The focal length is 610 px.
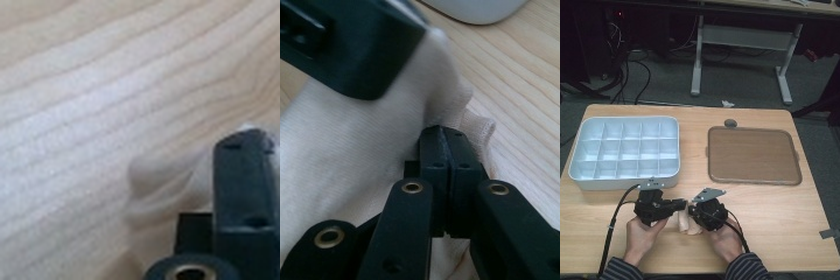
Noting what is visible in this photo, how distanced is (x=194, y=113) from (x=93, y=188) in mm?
47

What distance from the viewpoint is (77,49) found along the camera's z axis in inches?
7.62

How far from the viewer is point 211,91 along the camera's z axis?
20.4 cm

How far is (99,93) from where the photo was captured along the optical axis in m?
0.187

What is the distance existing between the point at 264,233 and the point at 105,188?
100 mm

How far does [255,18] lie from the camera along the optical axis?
0.769 ft

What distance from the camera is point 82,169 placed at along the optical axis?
170 millimetres

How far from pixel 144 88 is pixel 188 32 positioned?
3.5cm

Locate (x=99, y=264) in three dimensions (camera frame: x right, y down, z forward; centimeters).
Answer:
(-1.0, 3.2, 15.6)

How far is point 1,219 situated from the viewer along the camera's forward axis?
15.4 cm

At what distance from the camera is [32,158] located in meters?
0.167

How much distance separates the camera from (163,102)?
0.193 meters

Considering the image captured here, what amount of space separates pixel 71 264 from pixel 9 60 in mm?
65

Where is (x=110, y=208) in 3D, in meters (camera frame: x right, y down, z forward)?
(-0.007, 0.018, 0.166)

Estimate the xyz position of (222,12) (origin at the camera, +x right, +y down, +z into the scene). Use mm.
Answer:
(32, -48, 229)

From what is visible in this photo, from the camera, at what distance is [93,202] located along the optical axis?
0.542 ft
